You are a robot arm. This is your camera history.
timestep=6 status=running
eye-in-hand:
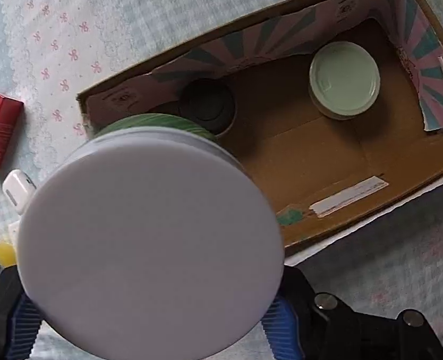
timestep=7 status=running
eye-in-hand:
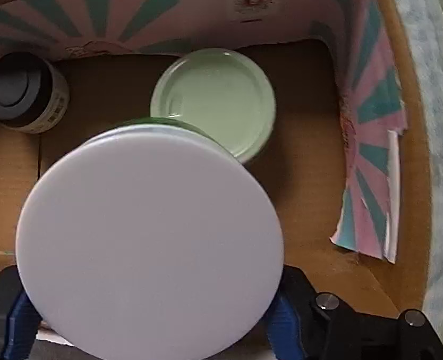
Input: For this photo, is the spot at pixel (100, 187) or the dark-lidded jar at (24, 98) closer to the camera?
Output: The spot at pixel (100, 187)
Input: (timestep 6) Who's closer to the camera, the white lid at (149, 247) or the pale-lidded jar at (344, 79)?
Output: The white lid
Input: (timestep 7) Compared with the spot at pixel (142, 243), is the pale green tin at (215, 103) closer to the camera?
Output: Nope
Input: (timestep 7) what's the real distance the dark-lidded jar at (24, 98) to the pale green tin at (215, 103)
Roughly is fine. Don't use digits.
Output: One hundred twenty-three millimetres
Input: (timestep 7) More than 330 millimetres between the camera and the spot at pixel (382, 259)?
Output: Nope
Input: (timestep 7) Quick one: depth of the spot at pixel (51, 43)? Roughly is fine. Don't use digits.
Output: One hundred eighty-three millimetres
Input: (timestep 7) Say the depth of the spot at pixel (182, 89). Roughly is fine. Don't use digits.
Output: One hundred seventy-six millimetres
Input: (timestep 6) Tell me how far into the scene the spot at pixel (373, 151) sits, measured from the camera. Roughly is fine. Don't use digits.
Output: Three hundred fifteen millimetres
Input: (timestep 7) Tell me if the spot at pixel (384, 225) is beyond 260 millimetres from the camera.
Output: Nope
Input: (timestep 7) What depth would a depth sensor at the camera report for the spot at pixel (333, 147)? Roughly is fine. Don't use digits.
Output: Two hundred seven millimetres
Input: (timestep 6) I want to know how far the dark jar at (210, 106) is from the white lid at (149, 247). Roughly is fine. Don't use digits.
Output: Two hundred thirty-one millimetres
